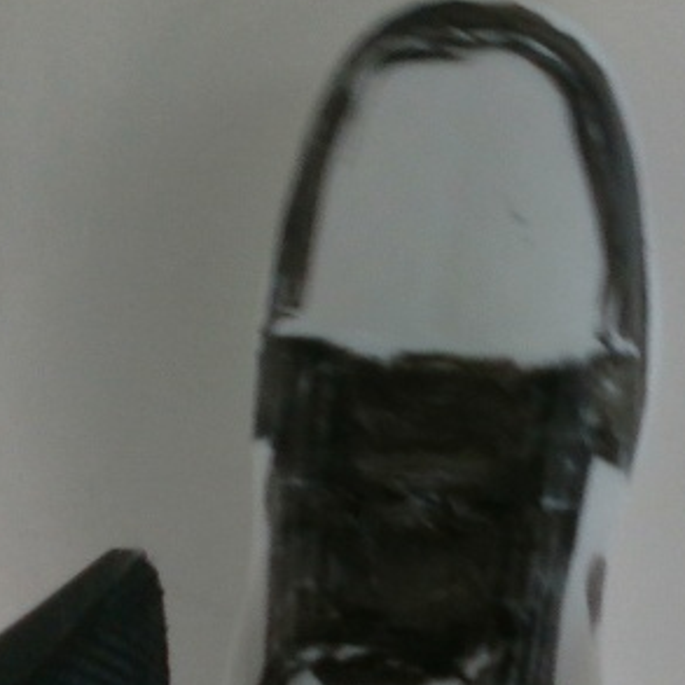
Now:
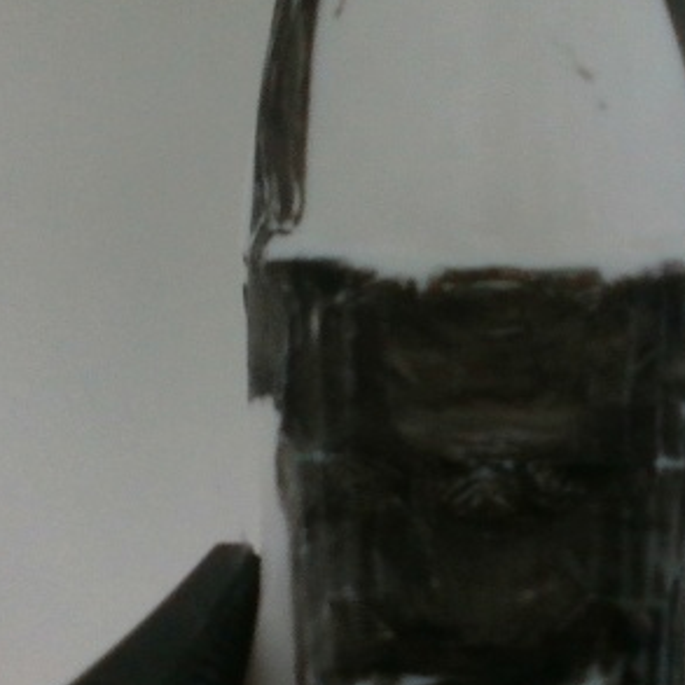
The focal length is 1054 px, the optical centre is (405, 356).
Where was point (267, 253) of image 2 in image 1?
moved
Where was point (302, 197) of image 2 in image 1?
moved
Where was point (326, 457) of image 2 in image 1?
moved
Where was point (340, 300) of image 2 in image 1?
moved
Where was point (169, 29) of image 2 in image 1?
out of view
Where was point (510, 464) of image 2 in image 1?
moved
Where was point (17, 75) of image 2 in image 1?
out of view
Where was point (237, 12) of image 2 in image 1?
out of view
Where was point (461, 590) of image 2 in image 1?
moved
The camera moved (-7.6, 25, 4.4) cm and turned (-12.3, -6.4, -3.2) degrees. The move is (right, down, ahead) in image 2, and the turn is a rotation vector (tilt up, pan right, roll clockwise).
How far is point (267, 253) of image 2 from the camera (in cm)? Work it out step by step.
Same point in image 1: it moved, so can't triangulate
Estimated depth ≈ 9.3 cm
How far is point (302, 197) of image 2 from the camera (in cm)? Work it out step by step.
Same point in image 1: it moved, so can't triangulate
Estimated depth ≈ 9.3 cm
